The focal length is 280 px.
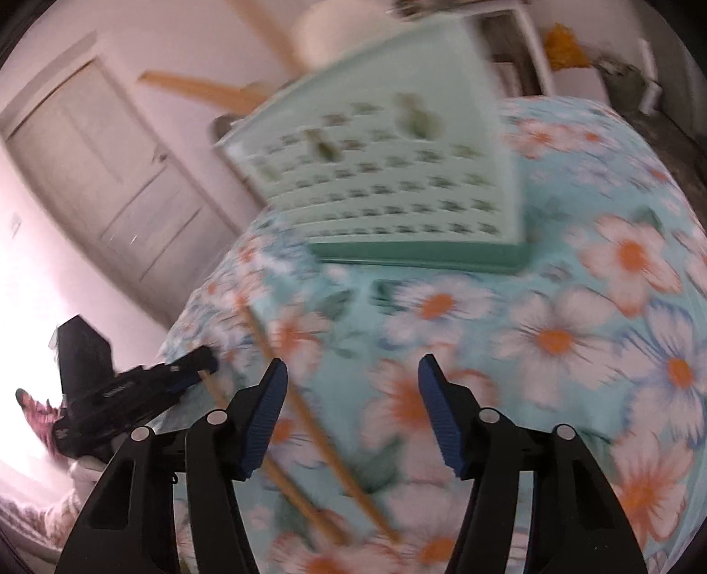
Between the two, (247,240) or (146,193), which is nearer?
(247,240)

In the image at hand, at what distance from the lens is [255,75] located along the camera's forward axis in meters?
1.43

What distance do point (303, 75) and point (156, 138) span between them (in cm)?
189.4

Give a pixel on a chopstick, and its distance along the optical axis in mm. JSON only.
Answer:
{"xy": [308, 426], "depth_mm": 139}

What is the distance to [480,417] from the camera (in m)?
0.07

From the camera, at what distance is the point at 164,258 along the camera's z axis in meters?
1.49

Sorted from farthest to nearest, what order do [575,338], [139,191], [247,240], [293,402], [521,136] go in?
[139,191]
[247,240]
[521,136]
[293,402]
[575,338]

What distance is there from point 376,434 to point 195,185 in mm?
1917

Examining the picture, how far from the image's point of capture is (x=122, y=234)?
4.091 feet

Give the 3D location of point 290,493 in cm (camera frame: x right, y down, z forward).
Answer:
(-3.3, 10.8, 11.5)

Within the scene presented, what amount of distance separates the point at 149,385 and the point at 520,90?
1633 mm

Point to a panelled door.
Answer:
[118,177]

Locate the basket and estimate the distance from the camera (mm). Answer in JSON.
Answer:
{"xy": [399, 177], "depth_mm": 136}

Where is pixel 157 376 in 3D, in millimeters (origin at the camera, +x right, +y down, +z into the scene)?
(-150, 68, 168)

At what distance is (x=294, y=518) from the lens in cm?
10.4

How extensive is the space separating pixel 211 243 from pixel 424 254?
1855 millimetres

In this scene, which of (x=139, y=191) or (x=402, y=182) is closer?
(x=402, y=182)

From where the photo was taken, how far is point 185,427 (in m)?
0.19

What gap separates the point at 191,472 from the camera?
4.9cm

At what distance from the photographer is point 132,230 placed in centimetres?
129.6
